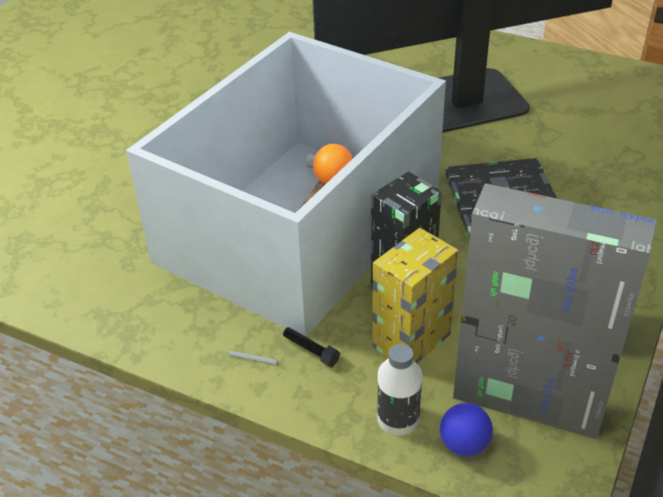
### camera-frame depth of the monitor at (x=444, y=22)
The monitor at (x=444, y=22) sits about 1.61 metres away.

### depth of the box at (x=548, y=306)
The box at (x=548, y=306) sits about 1.04 metres away.

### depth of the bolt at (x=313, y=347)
The bolt at (x=313, y=347) sits about 1.26 metres away.

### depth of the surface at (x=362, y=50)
The surface at (x=362, y=50) sits about 1.60 metres away.

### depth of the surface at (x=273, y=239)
The surface at (x=273, y=239) sits about 1.20 metres away.

